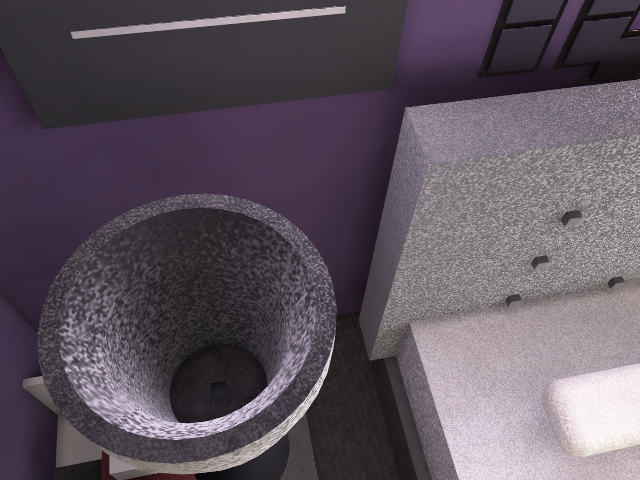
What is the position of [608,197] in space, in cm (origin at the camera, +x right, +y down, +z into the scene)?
(78.7, -11.6, 153.2)

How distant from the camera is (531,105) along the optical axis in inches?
53.49

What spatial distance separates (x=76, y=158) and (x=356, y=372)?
1.578 metres

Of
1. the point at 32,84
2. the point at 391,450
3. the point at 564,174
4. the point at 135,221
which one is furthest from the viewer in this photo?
the point at 391,450

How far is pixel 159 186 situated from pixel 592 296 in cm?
158.0

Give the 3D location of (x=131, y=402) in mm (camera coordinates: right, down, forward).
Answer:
(-291, 251, 867)

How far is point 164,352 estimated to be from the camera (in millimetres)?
1111

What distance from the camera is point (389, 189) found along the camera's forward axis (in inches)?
62.25

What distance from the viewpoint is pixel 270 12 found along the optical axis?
124.9cm

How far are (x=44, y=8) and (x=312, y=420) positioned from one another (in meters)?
1.900

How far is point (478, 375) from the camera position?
74.39 inches

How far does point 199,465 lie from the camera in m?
0.750

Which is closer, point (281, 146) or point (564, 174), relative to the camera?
point (564, 174)

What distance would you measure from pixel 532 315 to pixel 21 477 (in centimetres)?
188.7

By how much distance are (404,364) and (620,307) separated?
31.99 inches

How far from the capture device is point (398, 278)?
66.34 inches

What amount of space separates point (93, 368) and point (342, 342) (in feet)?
6.235

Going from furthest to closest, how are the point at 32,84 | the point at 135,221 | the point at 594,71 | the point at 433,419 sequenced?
the point at 433,419, the point at 594,71, the point at 32,84, the point at 135,221

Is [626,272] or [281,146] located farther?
[626,272]

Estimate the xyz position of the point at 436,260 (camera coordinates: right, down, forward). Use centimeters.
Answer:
(34.0, 6.0, 163.7)

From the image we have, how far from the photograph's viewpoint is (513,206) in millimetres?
1470

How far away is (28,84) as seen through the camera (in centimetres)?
127.8

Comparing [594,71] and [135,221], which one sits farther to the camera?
[594,71]
